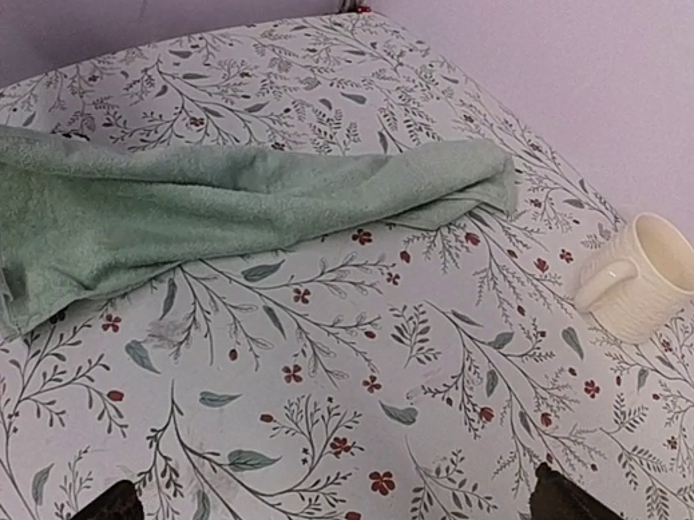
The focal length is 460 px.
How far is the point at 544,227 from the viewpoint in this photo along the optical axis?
44.0 cm

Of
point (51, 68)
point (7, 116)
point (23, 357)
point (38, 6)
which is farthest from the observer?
point (51, 68)

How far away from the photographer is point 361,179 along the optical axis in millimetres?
415

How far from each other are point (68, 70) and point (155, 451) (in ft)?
1.519

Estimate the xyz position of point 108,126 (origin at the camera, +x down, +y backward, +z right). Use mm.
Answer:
(-136, -403, -238)

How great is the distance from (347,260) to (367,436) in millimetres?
141

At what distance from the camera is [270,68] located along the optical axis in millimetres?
511

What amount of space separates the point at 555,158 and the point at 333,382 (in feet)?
1.353

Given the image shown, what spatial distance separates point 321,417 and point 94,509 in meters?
0.219

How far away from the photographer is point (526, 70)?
1.725 ft

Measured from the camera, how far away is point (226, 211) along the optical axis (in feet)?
1.086

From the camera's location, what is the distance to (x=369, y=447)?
27.6 cm

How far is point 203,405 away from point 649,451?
1.183 ft

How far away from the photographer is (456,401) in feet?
1.009

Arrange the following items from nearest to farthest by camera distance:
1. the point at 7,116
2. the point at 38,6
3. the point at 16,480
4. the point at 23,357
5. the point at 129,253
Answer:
1. the point at 16,480
2. the point at 23,357
3. the point at 129,253
4. the point at 7,116
5. the point at 38,6

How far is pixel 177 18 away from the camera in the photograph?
573mm

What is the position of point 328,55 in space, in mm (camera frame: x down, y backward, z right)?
(-268, -557, -23)

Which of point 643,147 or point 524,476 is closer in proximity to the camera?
point 524,476

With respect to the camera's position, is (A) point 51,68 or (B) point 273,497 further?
(A) point 51,68

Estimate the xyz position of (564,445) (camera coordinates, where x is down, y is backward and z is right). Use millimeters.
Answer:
(140, -301, 167)

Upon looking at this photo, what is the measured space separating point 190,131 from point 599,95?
45.6 centimetres

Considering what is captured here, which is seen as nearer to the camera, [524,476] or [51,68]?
[524,476]

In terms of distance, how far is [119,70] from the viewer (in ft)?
1.523
